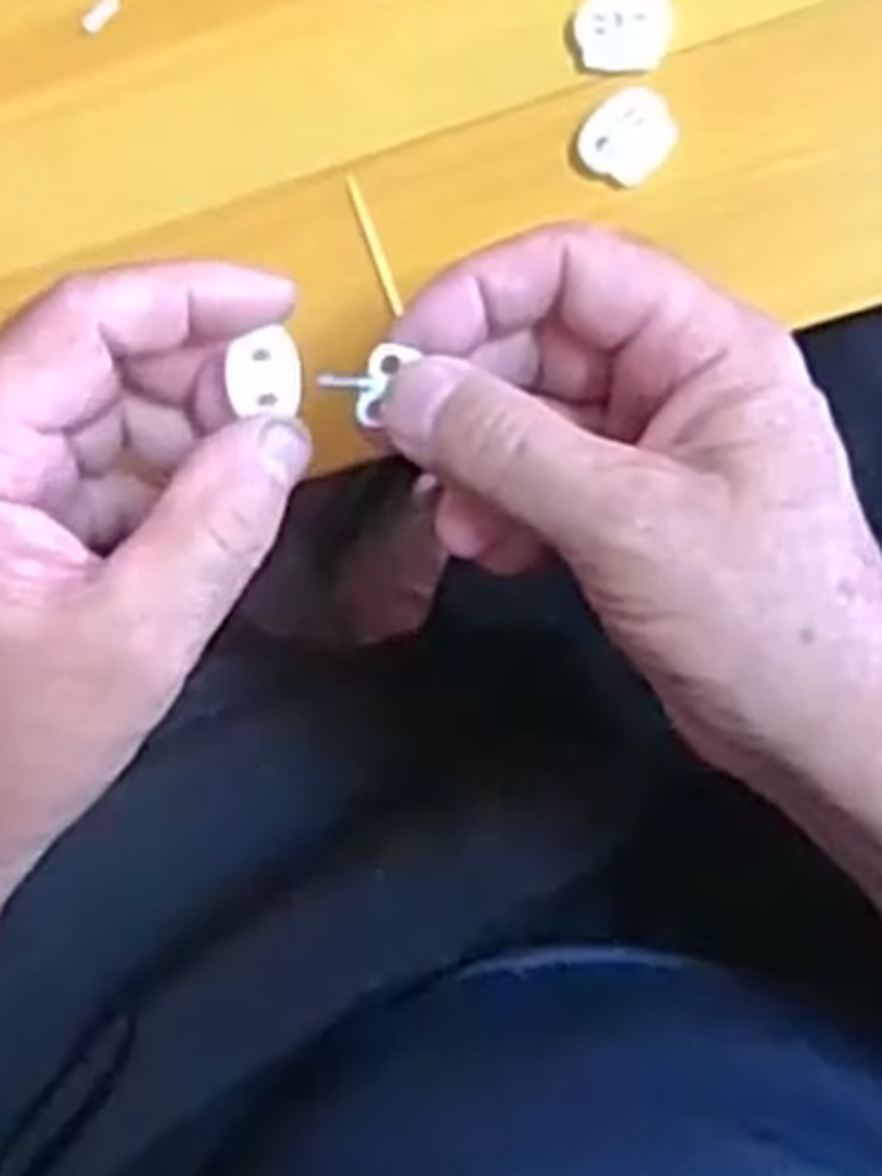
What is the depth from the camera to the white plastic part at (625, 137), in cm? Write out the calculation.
Edges: (573, 139), (678, 139)
Physical size parallel to the image plane: about 2.6 cm
Size in the image = 678 - 573 = 105 px
Focal length: about 1590 px
Depth = focal length * physical size / size in the image = 1590 * 2.6 / 105 = 39.4 cm
